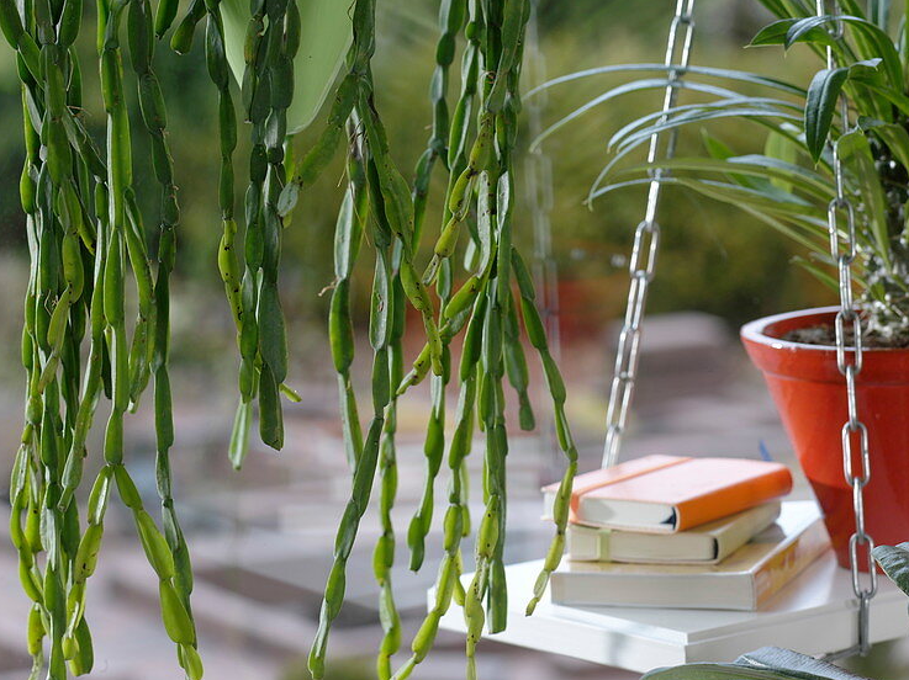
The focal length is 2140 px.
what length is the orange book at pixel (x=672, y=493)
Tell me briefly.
Estimated 17 centimetres.

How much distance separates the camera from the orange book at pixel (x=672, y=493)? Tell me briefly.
Close to 150 centimetres.

